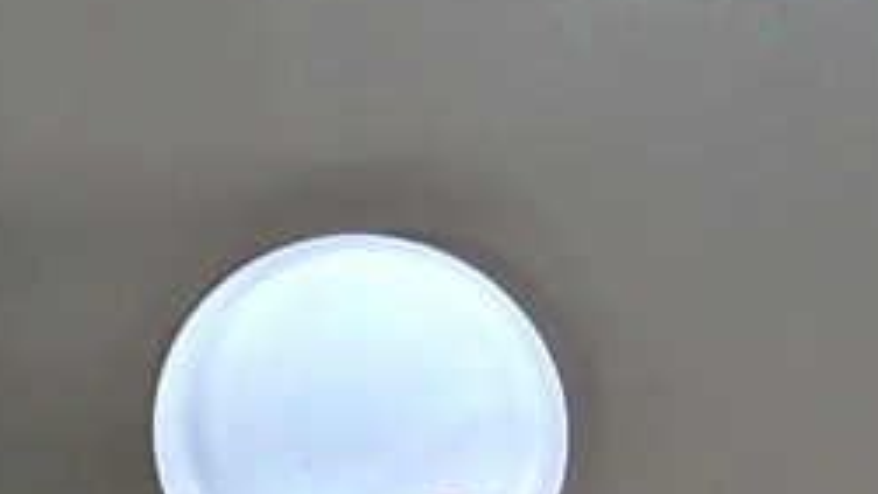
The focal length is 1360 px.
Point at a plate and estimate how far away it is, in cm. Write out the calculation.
Position in the image: (351, 387)
Opposite edges: (155, 434), (568, 434)
Size in the image = 568 - 155 = 413 px
Actual size ~ 18.4 cm
Depth = focal length * actual size / size in the image = 1360 * 18.4 / 413 = 60.6 cm
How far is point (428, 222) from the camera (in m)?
0.603
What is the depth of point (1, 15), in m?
0.583
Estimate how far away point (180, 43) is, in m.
0.586
